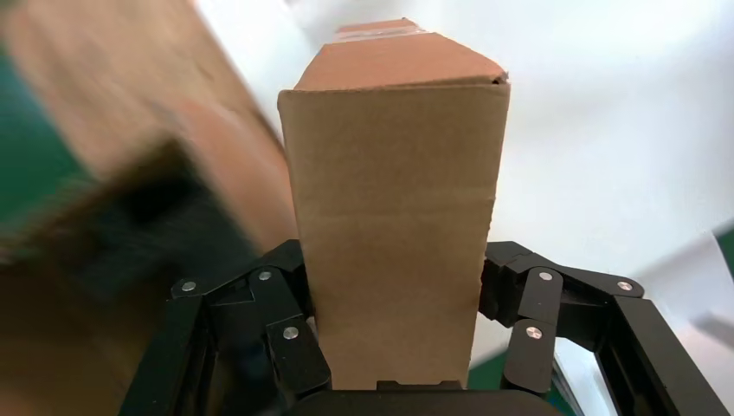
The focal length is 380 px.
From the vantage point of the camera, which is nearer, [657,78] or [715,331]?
[657,78]

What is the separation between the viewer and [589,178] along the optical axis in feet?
1.538

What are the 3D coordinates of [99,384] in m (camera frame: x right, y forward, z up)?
(-0.301, 0.419, -0.193)

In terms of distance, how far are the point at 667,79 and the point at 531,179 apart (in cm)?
18.9

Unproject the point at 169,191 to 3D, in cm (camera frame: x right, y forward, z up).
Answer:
(-22.8, 43.0, 2.4)

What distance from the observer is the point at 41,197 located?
0.446m

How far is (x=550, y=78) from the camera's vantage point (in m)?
0.431

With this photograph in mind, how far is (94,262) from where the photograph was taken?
1.431 feet

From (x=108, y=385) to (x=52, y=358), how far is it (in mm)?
72

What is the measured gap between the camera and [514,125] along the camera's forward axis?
0.446 m

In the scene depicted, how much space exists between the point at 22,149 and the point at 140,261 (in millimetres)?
186

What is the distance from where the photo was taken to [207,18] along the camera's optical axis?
399mm

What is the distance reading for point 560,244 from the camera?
0.494 metres

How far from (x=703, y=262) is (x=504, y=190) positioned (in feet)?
2.128

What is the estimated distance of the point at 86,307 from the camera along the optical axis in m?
0.436

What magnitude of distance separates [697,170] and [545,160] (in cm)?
19.5

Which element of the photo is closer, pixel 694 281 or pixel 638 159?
pixel 638 159

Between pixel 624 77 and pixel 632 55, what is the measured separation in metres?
0.025

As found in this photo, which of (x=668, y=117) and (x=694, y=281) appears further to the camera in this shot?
(x=694, y=281)

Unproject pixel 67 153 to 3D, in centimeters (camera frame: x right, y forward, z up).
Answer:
(-34.9, 43.4, 6.8)

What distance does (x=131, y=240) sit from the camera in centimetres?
43.1
